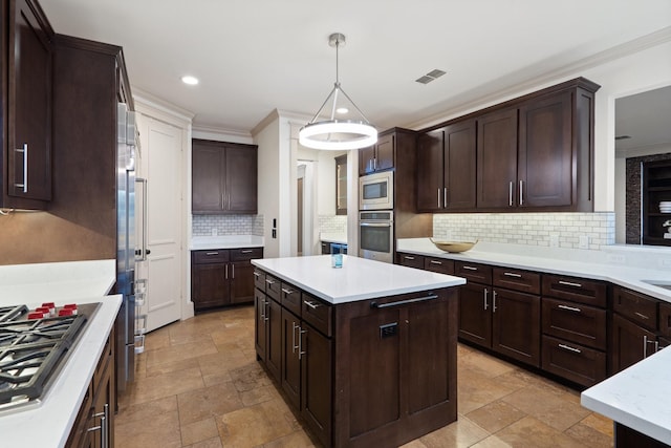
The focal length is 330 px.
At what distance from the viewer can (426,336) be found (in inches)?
76.4

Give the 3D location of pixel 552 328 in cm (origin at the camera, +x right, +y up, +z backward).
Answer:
(172, -83, -260)

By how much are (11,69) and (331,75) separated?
7.74ft

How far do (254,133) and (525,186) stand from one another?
12.8 ft

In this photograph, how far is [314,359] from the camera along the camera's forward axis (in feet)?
6.09

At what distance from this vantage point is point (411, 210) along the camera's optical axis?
429cm

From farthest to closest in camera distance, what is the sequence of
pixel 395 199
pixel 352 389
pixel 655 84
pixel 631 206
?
pixel 631 206
pixel 395 199
pixel 655 84
pixel 352 389

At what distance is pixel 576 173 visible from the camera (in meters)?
2.73

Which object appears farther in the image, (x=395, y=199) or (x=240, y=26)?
(x=395, y=199)

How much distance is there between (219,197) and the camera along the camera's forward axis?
4914 mm

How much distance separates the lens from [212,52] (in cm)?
277

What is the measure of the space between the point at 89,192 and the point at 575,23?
349 cm

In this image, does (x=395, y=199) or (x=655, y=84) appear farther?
(x=395, y=199)

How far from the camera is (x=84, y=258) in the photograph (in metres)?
2.10

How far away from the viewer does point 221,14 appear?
87.9 inches

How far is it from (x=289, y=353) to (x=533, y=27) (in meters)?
2.88

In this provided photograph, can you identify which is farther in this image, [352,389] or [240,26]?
[240,26]

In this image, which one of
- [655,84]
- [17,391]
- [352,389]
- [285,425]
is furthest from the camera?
[655,84]

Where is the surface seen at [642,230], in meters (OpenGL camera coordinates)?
(5.65, -0.12, -6.05)

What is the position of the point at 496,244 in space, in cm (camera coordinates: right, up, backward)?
(184, -24, -375)

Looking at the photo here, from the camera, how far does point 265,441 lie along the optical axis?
1.92 meters

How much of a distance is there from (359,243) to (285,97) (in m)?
2.18

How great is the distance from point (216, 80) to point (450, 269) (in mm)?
3075
